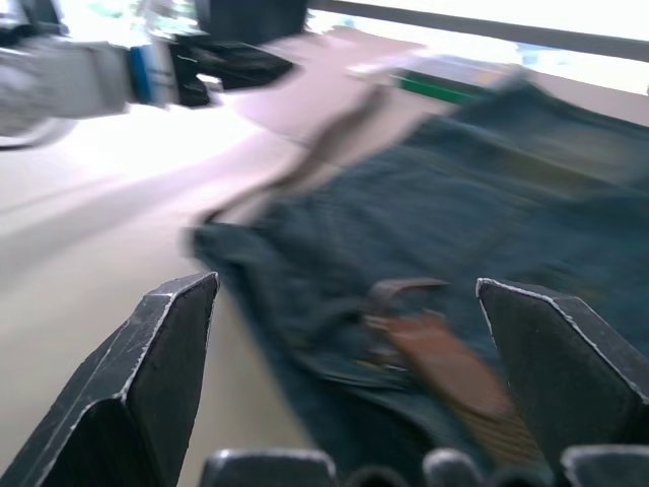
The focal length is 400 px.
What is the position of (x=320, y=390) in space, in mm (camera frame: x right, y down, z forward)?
(-2, 75, 200)

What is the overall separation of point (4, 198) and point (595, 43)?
0.925 meters

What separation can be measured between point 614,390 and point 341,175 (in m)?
0.323

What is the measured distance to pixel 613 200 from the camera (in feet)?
1.034

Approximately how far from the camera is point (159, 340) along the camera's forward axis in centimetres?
6.8

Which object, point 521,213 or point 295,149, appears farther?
point 295,149

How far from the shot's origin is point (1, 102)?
0.290 m

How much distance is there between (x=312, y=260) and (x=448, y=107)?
32.4cm

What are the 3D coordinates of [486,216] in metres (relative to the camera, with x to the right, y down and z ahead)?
(0.127, -0.020, 0.314)

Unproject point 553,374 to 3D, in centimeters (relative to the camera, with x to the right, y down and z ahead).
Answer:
(4.3, 2.5, 7.5)

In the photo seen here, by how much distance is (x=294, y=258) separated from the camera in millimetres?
276

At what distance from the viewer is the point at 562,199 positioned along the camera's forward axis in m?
0.324

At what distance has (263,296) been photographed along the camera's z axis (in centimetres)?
25.0

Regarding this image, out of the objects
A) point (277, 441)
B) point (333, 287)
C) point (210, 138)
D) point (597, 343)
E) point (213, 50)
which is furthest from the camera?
point (210, 138)

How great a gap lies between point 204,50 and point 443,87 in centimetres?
33.0

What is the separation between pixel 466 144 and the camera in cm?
40.5

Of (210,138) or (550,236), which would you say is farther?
(210,138)

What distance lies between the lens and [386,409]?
186 mm

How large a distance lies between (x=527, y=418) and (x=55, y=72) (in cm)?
36.7

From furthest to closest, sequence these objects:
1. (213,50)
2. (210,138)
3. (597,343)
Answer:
(210,138)
(213,50)
(597,343)

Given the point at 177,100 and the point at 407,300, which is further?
the point at 177,100

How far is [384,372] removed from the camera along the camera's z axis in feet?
0.663

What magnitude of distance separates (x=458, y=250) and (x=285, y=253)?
12.3 cm
